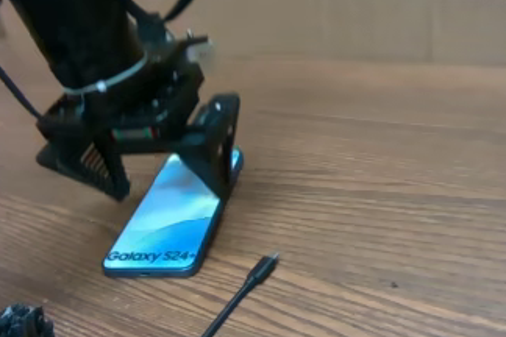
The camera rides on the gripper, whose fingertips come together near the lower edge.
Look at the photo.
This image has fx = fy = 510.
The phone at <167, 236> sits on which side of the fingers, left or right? Left.
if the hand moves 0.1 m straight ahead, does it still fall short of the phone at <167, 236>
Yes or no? Yes.
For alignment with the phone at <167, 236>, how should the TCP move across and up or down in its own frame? 0.102 m to the left, then 0.150 m down.
